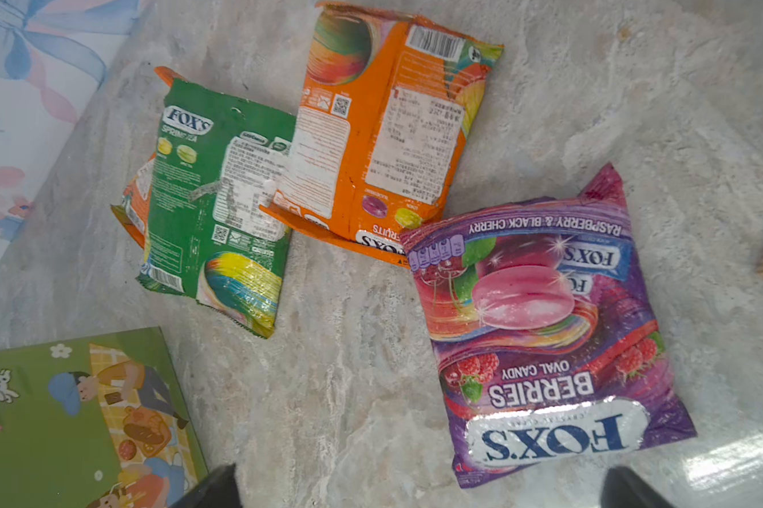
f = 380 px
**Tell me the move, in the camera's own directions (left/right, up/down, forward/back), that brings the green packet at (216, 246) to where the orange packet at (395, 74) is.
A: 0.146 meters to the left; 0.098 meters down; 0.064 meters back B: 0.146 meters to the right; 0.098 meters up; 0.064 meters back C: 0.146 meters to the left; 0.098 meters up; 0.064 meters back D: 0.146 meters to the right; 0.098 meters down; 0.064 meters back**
B: 0.146 meters to the right; 0.098 meters up; 0.064 meters back

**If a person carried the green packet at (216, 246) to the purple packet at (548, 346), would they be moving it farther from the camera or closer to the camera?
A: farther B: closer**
B: closer

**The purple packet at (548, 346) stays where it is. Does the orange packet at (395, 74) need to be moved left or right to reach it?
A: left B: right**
B: right

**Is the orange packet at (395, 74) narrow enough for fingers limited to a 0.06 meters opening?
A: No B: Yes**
A: No

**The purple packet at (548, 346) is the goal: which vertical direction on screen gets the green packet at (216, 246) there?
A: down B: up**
A: down

